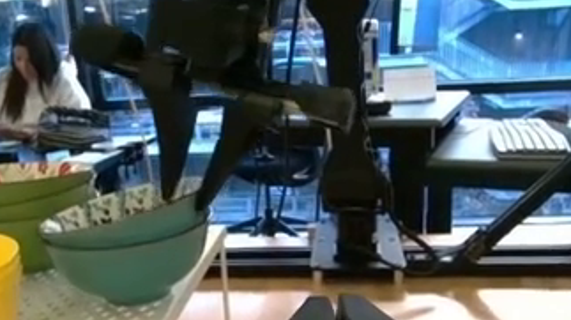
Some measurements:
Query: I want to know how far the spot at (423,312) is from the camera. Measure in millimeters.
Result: 658 mm
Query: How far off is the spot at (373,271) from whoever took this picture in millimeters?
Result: 751 mm
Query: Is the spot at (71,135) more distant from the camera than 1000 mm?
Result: yes
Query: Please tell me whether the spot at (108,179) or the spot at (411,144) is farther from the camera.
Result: the spot at (108,179)
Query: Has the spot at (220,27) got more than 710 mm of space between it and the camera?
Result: no
